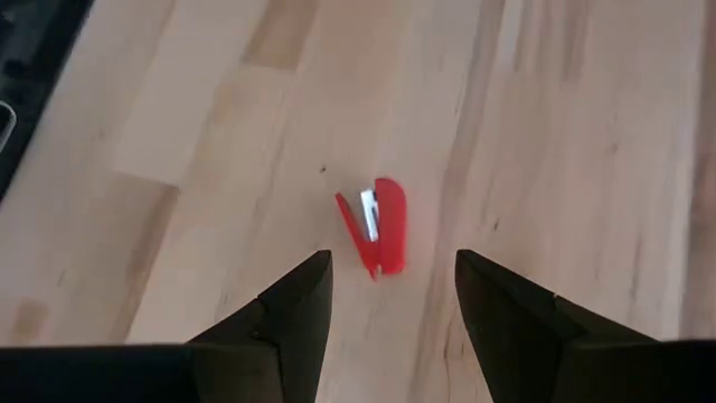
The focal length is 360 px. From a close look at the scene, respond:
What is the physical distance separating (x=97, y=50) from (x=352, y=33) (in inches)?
5.88

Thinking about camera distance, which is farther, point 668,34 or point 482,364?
point 668,34

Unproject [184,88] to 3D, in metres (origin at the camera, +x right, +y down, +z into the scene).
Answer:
(-0.097, -0.061, 0.194)

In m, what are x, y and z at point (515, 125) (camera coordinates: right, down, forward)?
(0.071, -0.035, 0.168)

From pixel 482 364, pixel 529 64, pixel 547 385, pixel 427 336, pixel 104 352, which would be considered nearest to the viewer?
pixel 104 352

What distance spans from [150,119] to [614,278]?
9.25 inches

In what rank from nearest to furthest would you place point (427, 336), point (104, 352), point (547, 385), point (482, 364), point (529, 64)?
1. point (104, 352)
2. point (547, 385)
3. point (482, 364)
4. point (427, 336)
5. point (529, 64)

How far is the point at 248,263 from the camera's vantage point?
0.17 meters

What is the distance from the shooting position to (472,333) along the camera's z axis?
0.09 meters

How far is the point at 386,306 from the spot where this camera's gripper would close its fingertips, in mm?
54

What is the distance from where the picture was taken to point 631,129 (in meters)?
0.16

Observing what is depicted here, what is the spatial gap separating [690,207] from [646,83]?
0.194ft

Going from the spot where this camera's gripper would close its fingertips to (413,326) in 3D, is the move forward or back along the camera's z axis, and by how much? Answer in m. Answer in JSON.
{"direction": "forward", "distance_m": 0.044}

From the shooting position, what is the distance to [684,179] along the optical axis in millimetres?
153

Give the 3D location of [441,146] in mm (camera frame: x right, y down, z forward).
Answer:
(37, -26, 170)

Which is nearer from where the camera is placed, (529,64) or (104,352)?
(104,352)

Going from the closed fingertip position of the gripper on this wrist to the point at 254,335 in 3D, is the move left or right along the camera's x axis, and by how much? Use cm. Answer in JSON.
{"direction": "left", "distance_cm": 2.9}

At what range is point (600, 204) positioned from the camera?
0.509ft

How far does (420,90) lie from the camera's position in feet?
0.58

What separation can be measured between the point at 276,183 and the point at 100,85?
4.84 inches

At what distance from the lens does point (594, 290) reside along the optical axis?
0.15 metres

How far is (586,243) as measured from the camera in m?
0.15

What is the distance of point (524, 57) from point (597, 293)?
0.371 ft

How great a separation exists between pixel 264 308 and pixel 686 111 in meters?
0.20

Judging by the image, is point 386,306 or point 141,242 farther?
point 141,242

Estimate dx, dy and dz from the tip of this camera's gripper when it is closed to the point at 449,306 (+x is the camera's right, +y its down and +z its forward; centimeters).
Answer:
(2.6, 2.6, 4.4)

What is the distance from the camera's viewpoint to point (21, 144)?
19.3 centimetres
